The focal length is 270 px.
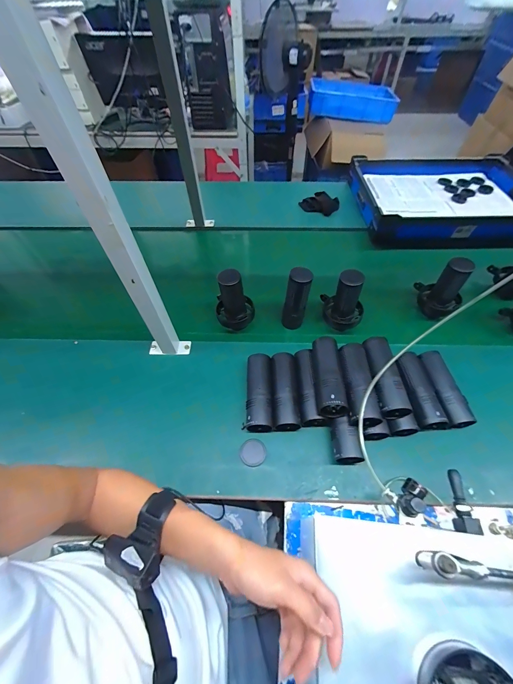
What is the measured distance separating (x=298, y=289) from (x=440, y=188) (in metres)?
0.967

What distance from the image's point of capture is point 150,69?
1.373 metres

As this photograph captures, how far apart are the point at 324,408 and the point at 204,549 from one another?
305 millimetres

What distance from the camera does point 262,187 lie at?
4.487 ft

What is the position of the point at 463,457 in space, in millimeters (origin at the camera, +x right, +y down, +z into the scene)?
(422, 237, 557)

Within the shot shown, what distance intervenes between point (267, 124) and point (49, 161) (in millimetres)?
1490

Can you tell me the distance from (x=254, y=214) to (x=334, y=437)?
52.34 inches

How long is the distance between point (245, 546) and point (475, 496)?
0.477 meters

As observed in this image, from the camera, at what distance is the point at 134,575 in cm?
28.8

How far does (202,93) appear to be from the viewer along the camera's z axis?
1372 mm

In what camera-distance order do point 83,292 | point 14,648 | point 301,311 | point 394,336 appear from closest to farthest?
point 14,648 < point 301,311 < point 394,336 < point 83,292

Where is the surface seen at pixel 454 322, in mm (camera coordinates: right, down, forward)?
(559, -55, 770)

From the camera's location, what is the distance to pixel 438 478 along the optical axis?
0.557 metres

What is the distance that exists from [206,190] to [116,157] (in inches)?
31.60

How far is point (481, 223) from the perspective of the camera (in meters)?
0.896

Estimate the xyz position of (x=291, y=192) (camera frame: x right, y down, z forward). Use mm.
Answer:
(179, -770, 1406)

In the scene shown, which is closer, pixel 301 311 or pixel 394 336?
pixel 301 311

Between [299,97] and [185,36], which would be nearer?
[185,36]

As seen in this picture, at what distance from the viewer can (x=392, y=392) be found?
0.507m

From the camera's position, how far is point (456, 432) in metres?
0.581

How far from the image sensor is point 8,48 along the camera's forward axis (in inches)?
9.43

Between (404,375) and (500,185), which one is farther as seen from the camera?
(500,185)

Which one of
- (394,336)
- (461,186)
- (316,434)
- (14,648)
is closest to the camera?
(14,648)
